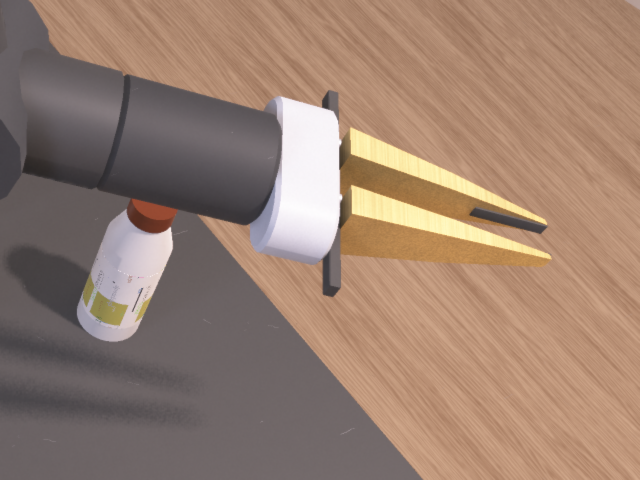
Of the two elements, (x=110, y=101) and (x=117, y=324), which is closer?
(x=110, y=101)

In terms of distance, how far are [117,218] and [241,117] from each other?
0.794 ft

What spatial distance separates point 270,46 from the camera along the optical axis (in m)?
2.273

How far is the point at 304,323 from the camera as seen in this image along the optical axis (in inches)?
73.70

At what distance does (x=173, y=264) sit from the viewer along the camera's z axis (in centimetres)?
92.3

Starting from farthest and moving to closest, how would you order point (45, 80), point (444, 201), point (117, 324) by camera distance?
point (117, 324) → point (444, 201) → point (45, 80)

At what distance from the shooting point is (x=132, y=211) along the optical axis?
2.568 feet

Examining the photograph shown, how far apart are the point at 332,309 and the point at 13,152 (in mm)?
1392

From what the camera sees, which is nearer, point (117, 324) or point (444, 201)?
point (444, 201)

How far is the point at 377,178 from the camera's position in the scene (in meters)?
0.630

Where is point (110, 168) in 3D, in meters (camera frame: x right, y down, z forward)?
(-0.094, -0.032, 0.565)

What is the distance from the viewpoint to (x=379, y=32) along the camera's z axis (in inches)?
95.52

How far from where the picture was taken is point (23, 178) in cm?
92.4

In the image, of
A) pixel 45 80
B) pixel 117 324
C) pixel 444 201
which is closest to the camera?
pixel 45 80

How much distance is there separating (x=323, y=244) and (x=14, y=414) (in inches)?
11.93

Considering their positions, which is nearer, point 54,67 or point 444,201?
point 54,67

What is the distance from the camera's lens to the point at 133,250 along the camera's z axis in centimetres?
79.4

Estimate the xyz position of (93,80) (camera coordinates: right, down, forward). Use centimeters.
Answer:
(-10.1, -7.1, 56.1)

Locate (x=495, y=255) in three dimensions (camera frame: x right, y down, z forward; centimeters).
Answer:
(8.9, 0.8, 64.0)

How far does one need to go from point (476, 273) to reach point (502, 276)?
0.050m

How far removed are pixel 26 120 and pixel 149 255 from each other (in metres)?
0.262

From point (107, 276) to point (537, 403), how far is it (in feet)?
4.082

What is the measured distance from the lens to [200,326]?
2.936 ft
